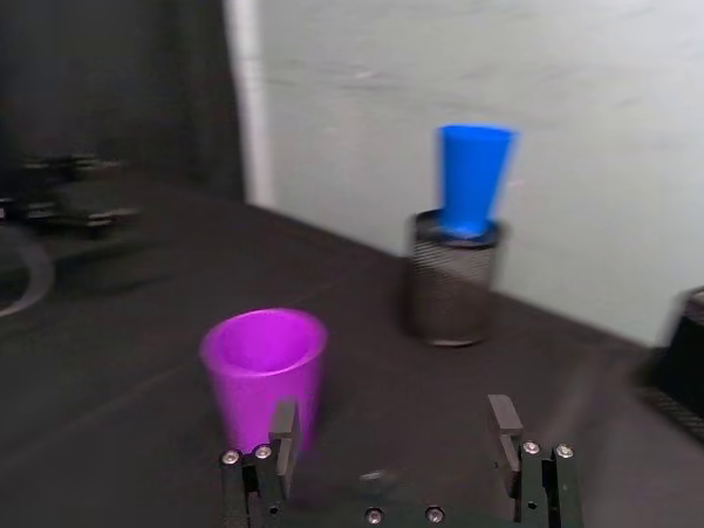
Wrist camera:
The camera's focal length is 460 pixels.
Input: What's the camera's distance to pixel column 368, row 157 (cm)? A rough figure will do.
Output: 91
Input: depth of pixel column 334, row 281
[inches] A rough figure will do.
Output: 20
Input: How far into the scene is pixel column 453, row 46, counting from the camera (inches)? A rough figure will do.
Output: 28
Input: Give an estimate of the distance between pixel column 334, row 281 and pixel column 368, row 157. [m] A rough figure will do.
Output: 0.46
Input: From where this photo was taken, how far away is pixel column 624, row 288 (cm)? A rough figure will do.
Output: 66
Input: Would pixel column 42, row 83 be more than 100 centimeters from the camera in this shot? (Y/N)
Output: N
